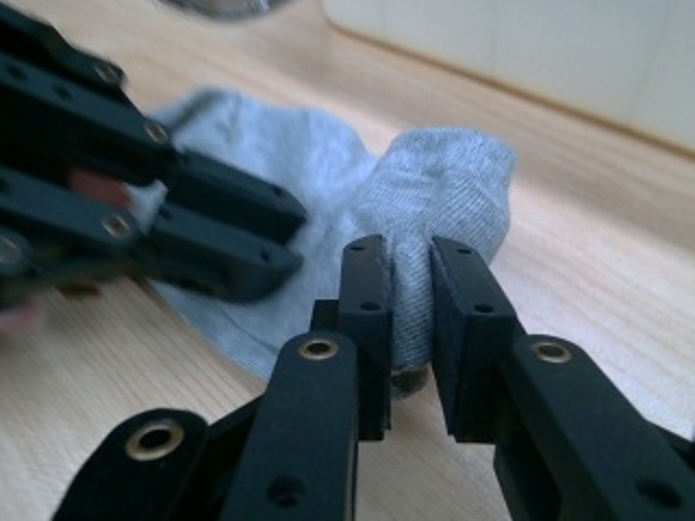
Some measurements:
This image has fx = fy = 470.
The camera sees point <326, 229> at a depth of 125 millimetres.
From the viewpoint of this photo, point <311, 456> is 50 millimetres away.
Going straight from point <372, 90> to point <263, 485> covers 190 millimetres.
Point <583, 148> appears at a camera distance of 168 millimetres.
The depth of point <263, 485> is 48 millimetres.
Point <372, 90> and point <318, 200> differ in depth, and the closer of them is point <318, 200>.
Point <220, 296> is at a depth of 121 millimetres.
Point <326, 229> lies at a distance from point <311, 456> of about 80 millimetres.
